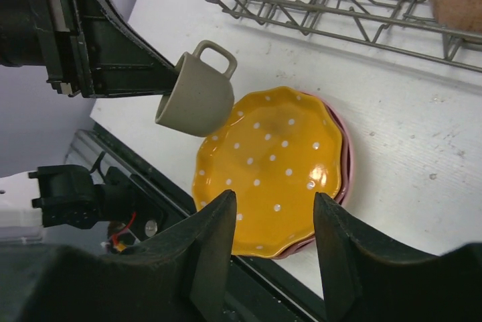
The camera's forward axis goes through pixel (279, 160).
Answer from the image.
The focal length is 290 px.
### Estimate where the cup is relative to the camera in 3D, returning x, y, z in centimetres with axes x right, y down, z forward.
(-7.2, -4.2, 24.2)

